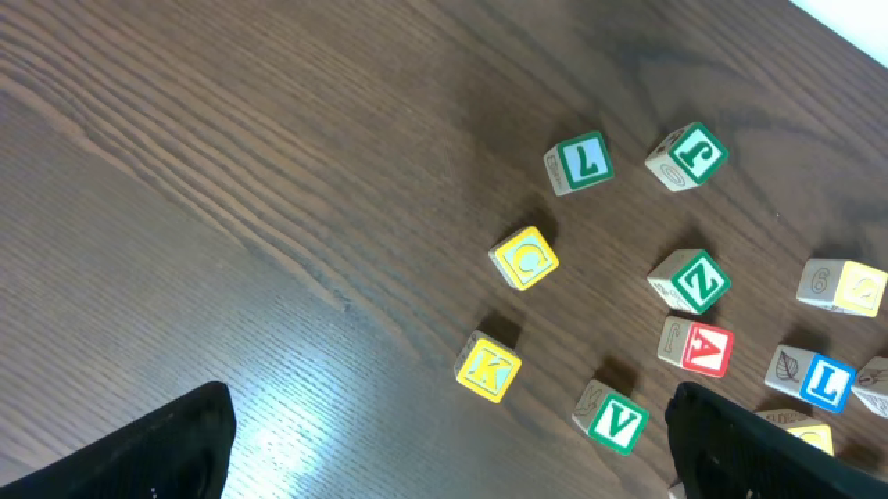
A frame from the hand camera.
left or right from the gripper to the yellow-faced cube at pixel x=522, y=255 = Right.
the light-wood cube at pixel x=840, y=284 side relative to gripper (left/right) = Right.
the yellow-faced cube at pixel x=522, y=255 ahead of fingertips along the tool axis = 17 centimeters.
